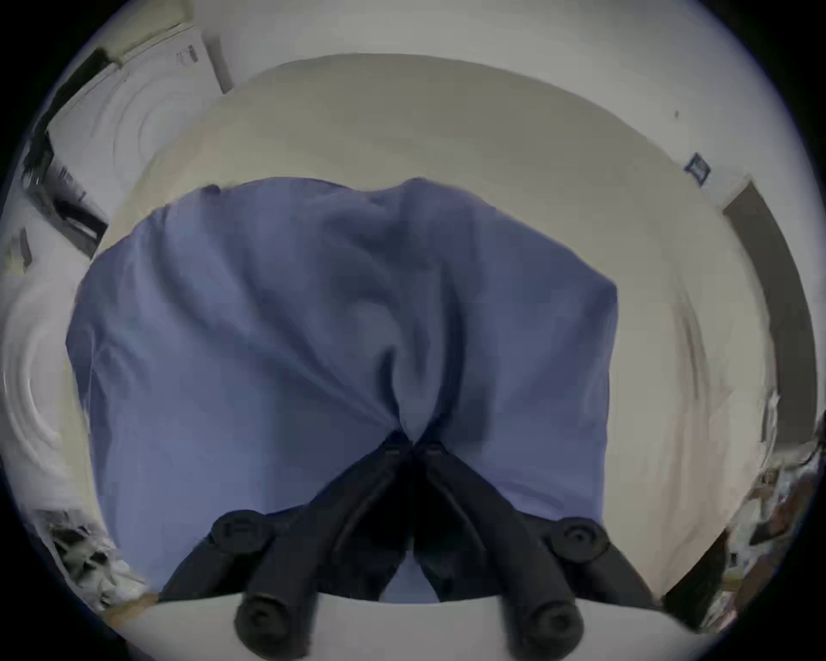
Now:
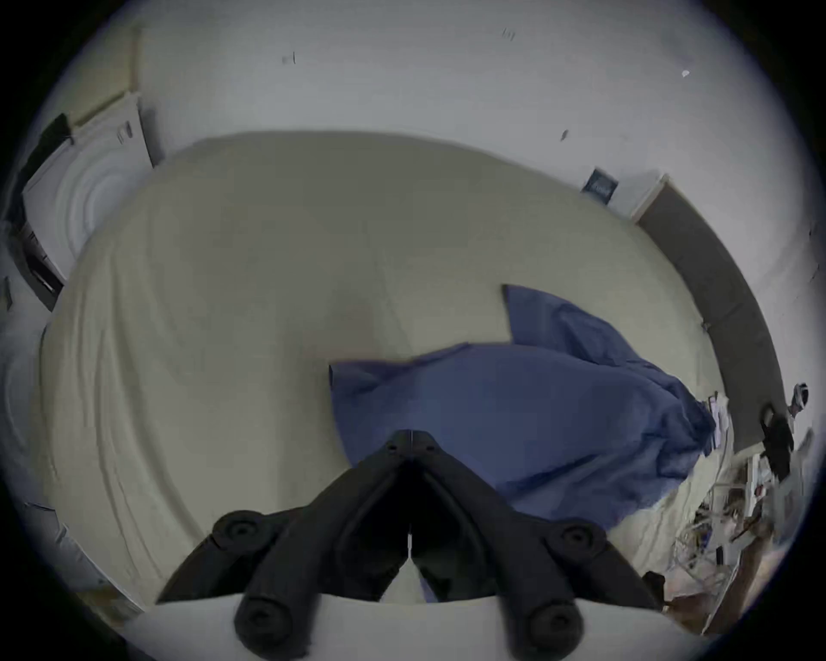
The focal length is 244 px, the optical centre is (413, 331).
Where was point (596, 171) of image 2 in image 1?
[697, 155]
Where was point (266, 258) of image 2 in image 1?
[562, 197]
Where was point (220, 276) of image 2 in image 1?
[521, 203]
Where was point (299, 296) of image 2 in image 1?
[620, 245]
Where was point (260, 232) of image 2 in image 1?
[527, 166]
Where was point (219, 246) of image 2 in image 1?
[483, 168]
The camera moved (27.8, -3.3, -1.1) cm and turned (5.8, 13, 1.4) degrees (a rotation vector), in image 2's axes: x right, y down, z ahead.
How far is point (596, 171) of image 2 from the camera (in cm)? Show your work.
In image 1: (697, 155)
Lens distortion: too large to triangulate
Estimated depth: about 68.9 cm
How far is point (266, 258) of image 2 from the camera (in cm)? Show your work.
In image 1: (562, 197)
Lens distortion: too large to triangulate
Estimated depth: about 25.1 cm
